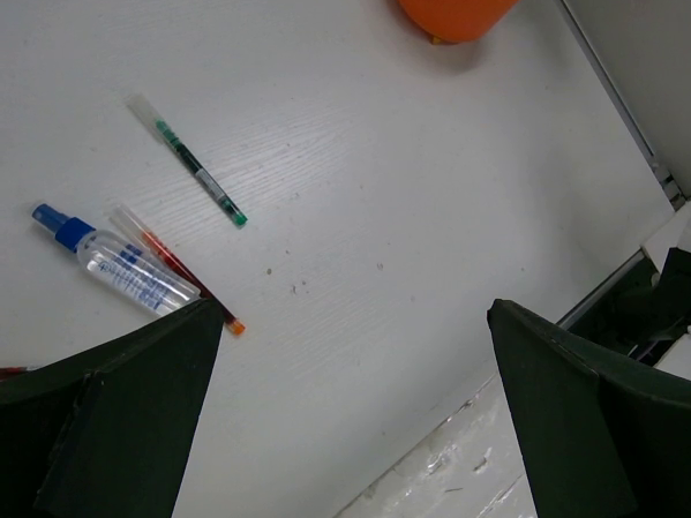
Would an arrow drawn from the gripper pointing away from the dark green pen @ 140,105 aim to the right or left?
right

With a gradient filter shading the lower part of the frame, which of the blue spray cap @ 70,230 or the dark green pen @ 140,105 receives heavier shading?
the blue spray cap

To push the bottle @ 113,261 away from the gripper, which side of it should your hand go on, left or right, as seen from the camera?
right

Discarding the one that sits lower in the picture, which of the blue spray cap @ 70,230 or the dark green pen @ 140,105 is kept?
the dark green pen

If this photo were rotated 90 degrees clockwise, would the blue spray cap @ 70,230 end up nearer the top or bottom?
top

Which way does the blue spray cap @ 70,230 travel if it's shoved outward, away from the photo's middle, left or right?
left

